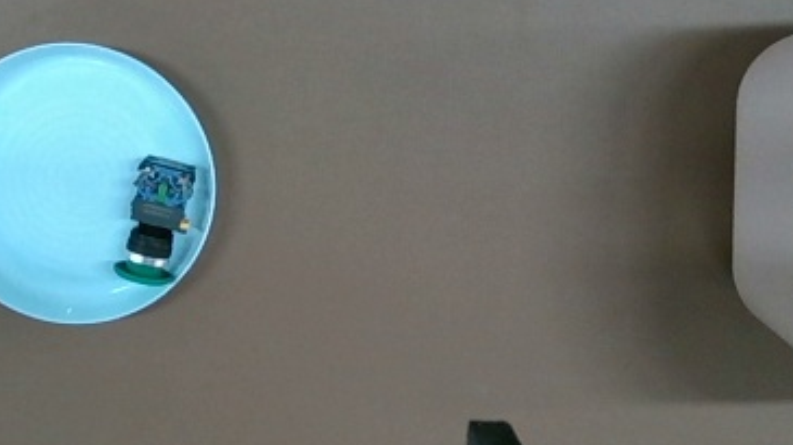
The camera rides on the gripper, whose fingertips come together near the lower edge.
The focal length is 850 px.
For alignment with the light blue plate at (44, 140), what lateral step should the arm take?
left 14.3cm
What's the remaining forward stroke to the light blue plate at (44, 140)?
approx. 39.3cm
